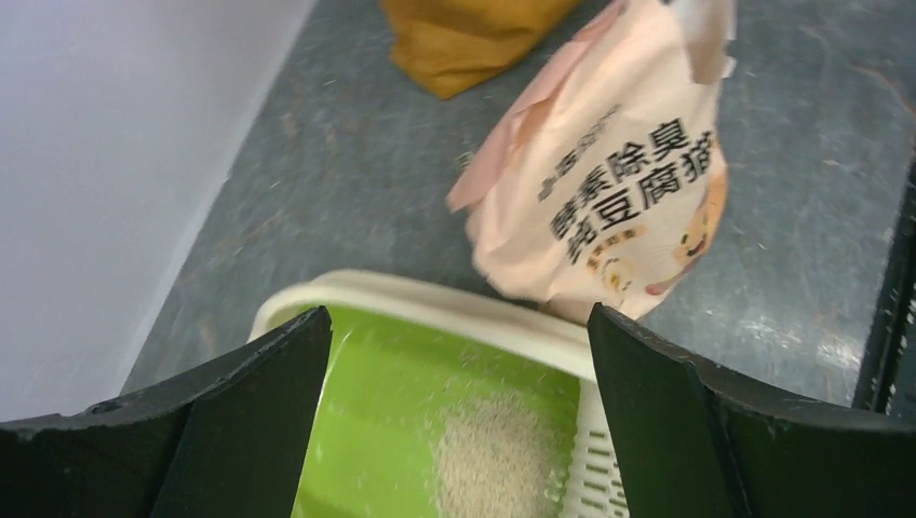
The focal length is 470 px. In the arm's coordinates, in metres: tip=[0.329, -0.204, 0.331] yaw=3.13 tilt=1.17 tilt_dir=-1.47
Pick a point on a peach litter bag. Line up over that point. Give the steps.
Peach litter bag: pixel (590, 188)
Going straight down, the gripper lands at: (535, 359)
Offset right in the picture: about 0.047 m
Offset up in the picture: about 0.099 m
Picture right, in the arm's axes = (cos(yaw), sin(yaw)) = (cos(3.13), sin(3.13)) = (-1.000, 0.012)
Picture up, in the arm's axes = (-sin(yaw), cos(yaw)) = (-0.012, -1.000)
Move = offset right * picture right + offset up * picture up = 0.047 * (-1.000, 0.012) + 0.099 * (-0.012, -1.000) = (-0.048, -0.098) m
Goal = tip + move = (0.329, -0.204) + (-0.048, -0.098) = (0.281, -0.302) m
Length of the move = sqrt((-0.048)^2 + (-0.098)^2) = 0.109 m
Lined up to begin with (within 0.02 m)? 0.109 >= 0.02, so no
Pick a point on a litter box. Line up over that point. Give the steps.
Litter box: pixel (436, 348)
Going straight down, the gripper lands at: (535, 359)
Offset right in the picture: about -0.110 m
Offset up in the picture: about 0.021 m
Picture right, in the arm's axes = (cos(yaw), sin(yaw)) = (cos(3.13), sin(3.13)) = (-1.000, 0.012)
Picture up, in the arm's axes = (-sin(yaw), cos(yaw)) = (-0.012, -1.000)
Move = offset right * picture right + offset up * picture up = -0.110 * (-1.000, 0.012) + 0.021 * (-0.012, -1.000) = (0.110, -0.022) m
Goal = tip + move = (0.329, -0.204) + (0.110, -0.022) = (0.439, -0.226) m
Length of the move = sqrt(0.110^2 + (-0.022)^2) = 0.112 m
Lined up to begin with (within 0.02 m)? 0.112 >= 0.02, so no
